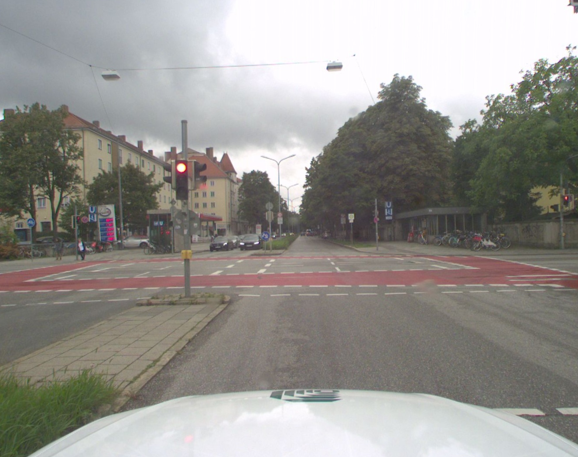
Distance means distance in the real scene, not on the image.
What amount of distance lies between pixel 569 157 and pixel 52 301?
98.7 ft

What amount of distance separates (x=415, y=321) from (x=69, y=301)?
830 cm

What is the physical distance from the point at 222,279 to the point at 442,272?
7.62m

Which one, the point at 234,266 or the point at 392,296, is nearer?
the point at 392,296

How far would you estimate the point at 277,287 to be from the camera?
38.1 ft

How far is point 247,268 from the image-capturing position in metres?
18.6

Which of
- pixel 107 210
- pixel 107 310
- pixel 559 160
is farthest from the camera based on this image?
pixel 107 210

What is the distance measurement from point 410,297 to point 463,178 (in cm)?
3247

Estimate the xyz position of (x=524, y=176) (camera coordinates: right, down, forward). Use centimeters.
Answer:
(1504, -325, 2662)

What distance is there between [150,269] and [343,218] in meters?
37.5

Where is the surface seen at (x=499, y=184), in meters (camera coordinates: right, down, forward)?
(15.44, -3.16, 30.52)

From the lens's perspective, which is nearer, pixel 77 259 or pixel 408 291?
pixel 408 291

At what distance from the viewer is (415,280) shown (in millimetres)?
12650

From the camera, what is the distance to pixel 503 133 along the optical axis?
86.9 ft

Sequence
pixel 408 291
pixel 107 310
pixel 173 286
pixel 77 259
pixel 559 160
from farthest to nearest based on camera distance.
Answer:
pixel 77 259
pixel 559 160
pixel 173 286
pixel 408 291
pixel 107 310

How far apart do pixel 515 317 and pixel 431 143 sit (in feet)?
145

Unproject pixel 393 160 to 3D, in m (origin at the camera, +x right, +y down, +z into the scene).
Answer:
(11.34, -7.20, 45.36)

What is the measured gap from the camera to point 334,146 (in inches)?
2105

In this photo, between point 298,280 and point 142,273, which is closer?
point 298,280

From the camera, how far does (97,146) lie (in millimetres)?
61315

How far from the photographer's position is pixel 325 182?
4706 cm

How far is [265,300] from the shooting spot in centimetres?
948

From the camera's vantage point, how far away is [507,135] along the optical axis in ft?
84.1
